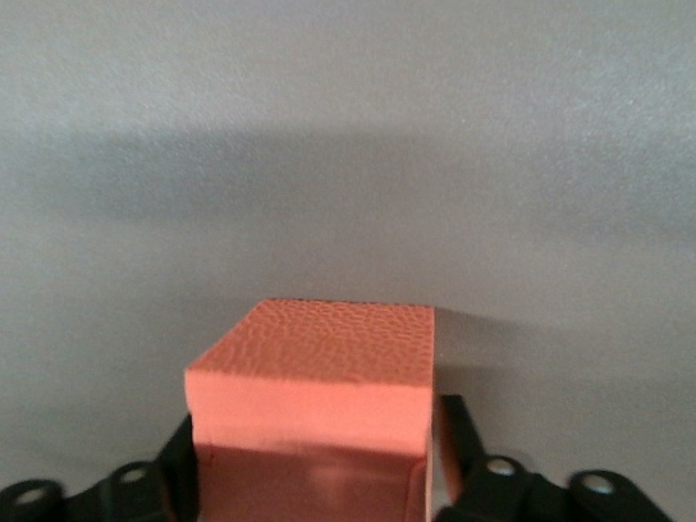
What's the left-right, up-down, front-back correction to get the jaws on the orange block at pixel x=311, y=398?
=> About 0.2 centimetres to the left, 2.5 centimetres up and 4.2 centimetres back.
